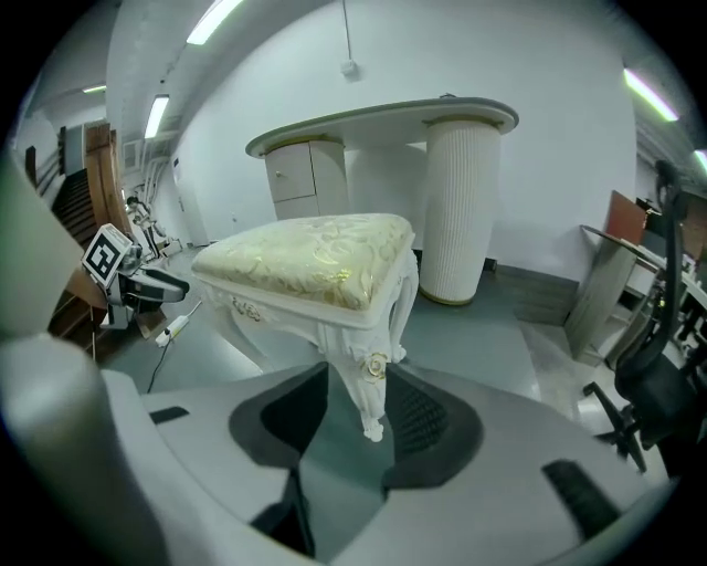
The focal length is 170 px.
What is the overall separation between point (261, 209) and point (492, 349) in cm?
212.0

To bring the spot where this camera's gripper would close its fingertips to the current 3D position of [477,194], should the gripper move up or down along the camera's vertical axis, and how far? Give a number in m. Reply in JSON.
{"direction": "up", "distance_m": 0.362}

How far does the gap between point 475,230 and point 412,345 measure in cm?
46.9

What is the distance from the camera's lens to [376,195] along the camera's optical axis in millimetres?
1012

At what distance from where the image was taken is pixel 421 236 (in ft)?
3.579

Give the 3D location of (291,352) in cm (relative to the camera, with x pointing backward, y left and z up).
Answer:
(-57.2, 23.8, -26.3)

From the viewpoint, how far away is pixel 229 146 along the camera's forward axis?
102.3 centimetres

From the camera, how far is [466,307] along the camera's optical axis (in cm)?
59.4

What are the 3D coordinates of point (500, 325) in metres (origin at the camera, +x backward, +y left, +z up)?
(-0.519, -0.571, -0.173)

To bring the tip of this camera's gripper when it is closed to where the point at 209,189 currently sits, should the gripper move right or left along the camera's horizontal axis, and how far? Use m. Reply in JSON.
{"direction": "left", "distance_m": 1.819}

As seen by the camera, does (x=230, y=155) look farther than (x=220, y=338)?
Yes

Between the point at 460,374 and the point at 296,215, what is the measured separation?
959 millimetres

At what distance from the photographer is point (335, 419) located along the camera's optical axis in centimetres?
40.3

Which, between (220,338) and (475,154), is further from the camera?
(220,338)

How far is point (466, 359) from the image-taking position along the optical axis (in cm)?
47.3

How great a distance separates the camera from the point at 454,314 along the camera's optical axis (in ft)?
1.919

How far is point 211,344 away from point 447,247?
3.631 feet

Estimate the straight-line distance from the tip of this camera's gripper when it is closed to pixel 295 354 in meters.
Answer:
0.549

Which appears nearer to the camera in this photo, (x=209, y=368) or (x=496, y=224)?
(x=209, y=368)

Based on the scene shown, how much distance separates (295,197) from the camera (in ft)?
2.357

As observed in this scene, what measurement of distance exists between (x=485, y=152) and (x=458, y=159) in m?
0.101

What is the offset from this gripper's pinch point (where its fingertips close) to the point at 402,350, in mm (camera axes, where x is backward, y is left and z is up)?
(-403, -162, -174)

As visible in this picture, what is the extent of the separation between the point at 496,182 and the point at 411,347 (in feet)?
2.227

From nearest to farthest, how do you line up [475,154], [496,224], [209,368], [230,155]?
[475,154], [209,368], [496,224], [230,155]

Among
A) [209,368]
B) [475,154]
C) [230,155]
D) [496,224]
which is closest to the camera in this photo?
[475,154]

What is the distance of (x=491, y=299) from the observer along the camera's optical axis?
60.4 centimetres

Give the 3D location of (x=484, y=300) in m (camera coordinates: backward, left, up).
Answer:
(-0.605, -0.551, -0.080)
